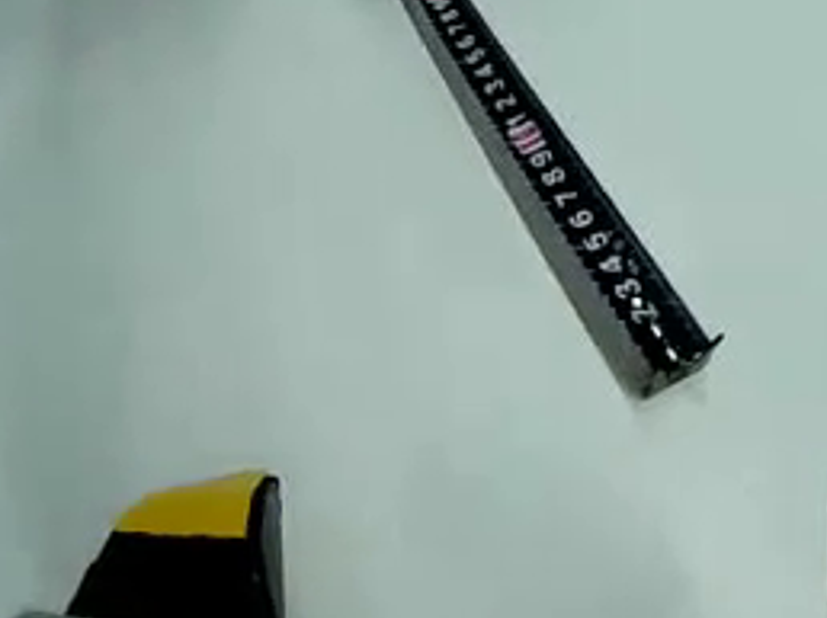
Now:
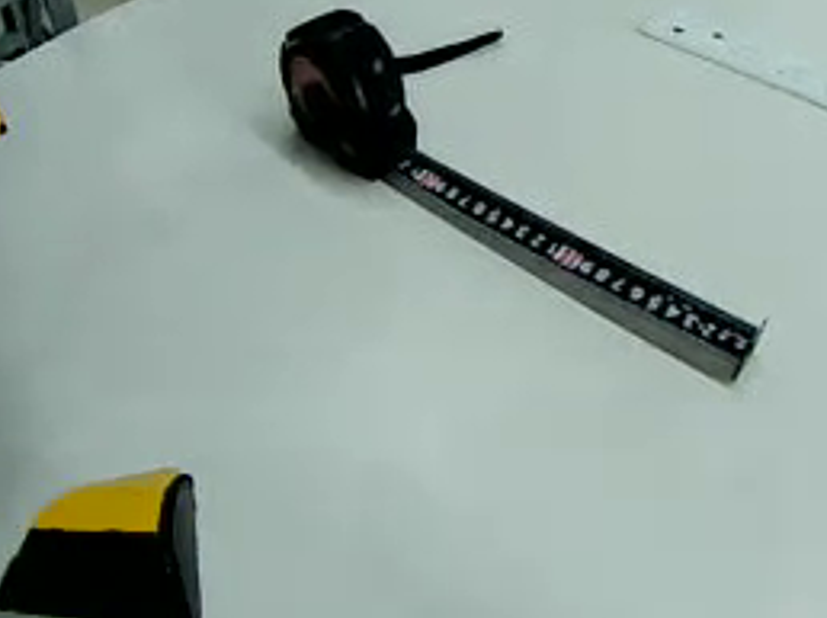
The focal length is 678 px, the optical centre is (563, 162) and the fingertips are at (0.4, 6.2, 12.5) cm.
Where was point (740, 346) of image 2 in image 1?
[674, 357]
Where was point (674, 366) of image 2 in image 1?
[585, 343]
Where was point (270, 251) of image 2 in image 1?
[235, 26]
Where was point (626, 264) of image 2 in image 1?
[590, 176]
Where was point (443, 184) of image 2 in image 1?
[445, 2]
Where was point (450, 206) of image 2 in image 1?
[436, 30]
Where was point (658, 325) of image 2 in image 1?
[584, 275]
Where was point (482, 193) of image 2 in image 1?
[478, 26]
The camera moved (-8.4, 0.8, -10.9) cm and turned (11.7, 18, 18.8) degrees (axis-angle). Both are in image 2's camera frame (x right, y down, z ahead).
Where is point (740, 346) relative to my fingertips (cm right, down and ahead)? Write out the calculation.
Match in image 1: (674, 357)
Lens distortion: small
Without the rotation = (674, 357) rotated by (-11.7, -18, -18.8) degrees = (547, 497)
Disparity in x = 547 - 740 = -193 px
Pixels from centre = 547 - 563 = -16 px
Depth = (focal length · move right - pixels from centre · move ahead) / disparity = (678 · (-8.4) - (-16) · (-10.9)) / (-193) = (-5695.2 - 174.4) / (-193) = -5869.6 / (-193) = 30.4 cm
Right of the camera ≈ 8.3 cm
Down from the camera ≈ 8.7 cm
Offset = (right, down, depth) - fingertips = (8.3, 8.7, 30.4) - (0.4, 6.2, 12.5) = (7.9, 2.5, 17.9) cm
Is that point where the fingertips would close? no
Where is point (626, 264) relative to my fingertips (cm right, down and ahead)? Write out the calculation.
Match in image 1: (590, 176)
Lens distortion: small
Without the rotation = (590, 176) rotated by (-11.7, -18, -18.8) degrees = (401, 345)
Disparity in x = 401 - 626 = -225 px
Pixels from centre = 401 - 563 = -162 px
Depth = (focal length · move right - pixels from centre · move ahead) / disparity = (678 · (-8.4) - (-162) · (-10.9)) / (-225) = (-5695.2 - 1765.8) / (-225) = -7461 / (-225) = 33.2 cm
Right of the camera = (x - centre x) · depth / focal length = (626 - 563) · 33.2 / 678 = 3.1 cm
Down from the camera = (y - centre y) · depth / focal length = (264 - 162) · 33.2 / 678 = 5.0 cm
Offset = (right, down, depth) - fingertips = (3.1, 5.0, 33.2) - (0.4, 6.2, 12.5) = (2.7, -1.2, 20.7) cm
Is that point where the fingertips would close? no
